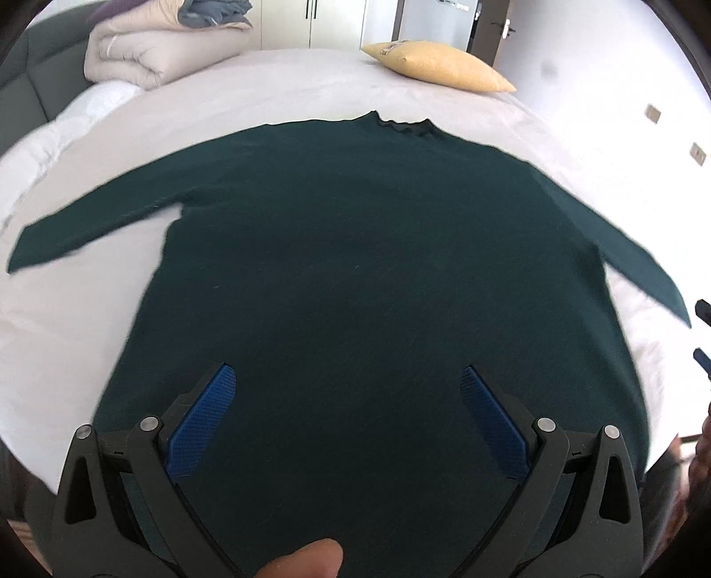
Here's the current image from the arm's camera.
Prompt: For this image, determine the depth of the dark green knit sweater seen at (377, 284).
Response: Approx. 21.4cm.

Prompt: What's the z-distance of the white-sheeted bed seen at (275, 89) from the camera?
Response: Approx. 52.3cm.

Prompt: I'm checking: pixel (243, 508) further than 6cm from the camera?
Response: Yep.

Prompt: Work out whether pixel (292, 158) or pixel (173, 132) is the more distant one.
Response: Pixel (173, 132).

